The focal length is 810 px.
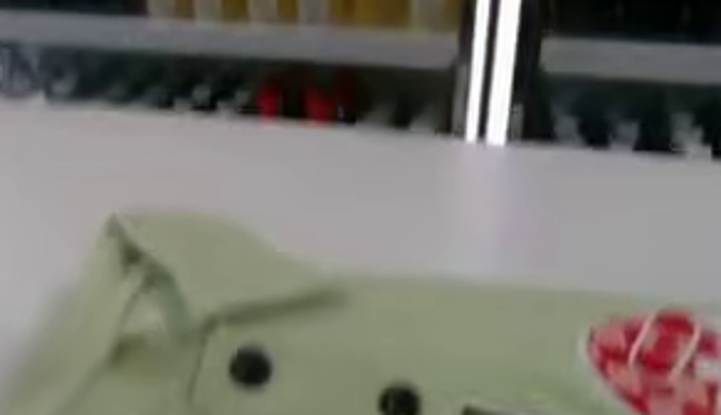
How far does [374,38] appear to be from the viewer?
3.441 ft

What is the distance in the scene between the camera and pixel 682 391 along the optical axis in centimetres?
28.4

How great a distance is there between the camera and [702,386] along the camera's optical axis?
0.286m

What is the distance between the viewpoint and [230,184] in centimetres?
47.0

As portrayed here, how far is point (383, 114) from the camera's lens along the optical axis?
122.5 cm

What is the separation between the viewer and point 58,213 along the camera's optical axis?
43.0 cm

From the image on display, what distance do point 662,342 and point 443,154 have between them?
233 millimetres

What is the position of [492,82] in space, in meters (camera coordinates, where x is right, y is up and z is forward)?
(0.145, 0.139, 0.937)

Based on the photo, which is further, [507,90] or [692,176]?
[507,90]

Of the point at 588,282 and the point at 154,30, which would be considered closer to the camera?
the point at 588,282

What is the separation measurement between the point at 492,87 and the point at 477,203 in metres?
0.509

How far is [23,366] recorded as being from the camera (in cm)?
31.1

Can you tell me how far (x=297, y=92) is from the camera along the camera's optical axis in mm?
1222

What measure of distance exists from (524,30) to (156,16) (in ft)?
1.679

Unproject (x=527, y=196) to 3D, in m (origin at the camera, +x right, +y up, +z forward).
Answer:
(0.091, 0.006, 0.462)

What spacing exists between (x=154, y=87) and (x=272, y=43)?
0.332 m

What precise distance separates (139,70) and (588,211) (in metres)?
1.097

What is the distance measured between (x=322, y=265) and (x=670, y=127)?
2.890 ft

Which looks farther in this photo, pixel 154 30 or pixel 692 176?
pixel 154 30

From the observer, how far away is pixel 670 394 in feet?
0.930

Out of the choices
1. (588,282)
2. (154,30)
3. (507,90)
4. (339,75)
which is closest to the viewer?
(588,282)

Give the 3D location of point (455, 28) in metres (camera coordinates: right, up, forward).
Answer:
(0.115, 0.223, 1.042)

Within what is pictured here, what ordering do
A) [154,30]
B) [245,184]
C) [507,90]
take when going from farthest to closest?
[154,30], [507,90], [245,184]
